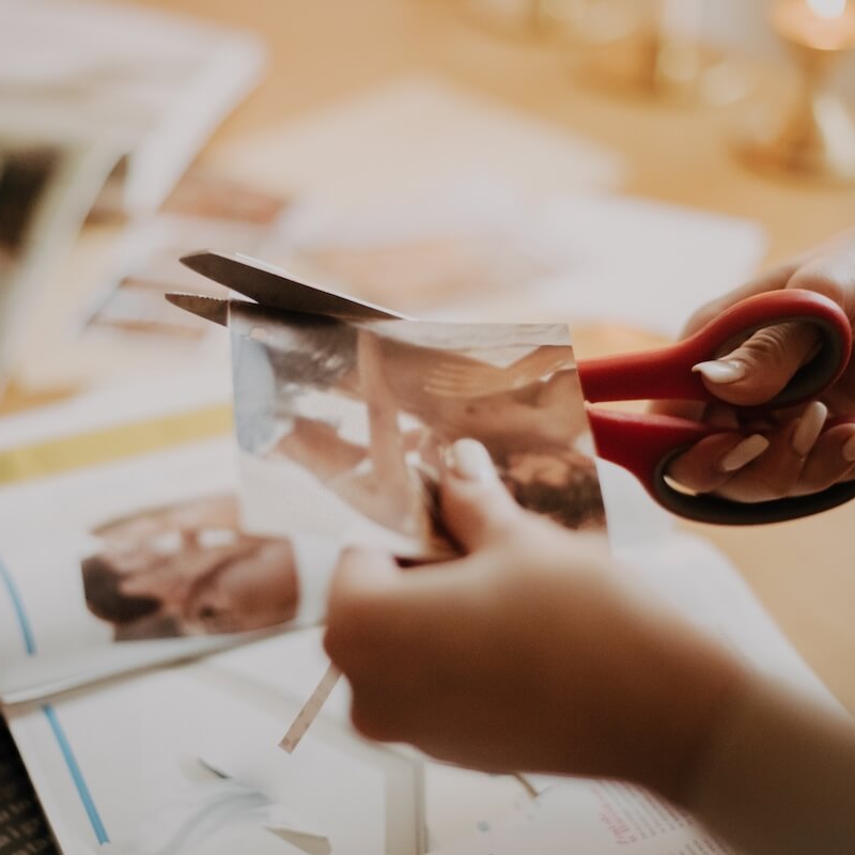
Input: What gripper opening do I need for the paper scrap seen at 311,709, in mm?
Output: About 5 mm.
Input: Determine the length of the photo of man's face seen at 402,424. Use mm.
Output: Approximately 103 mm.
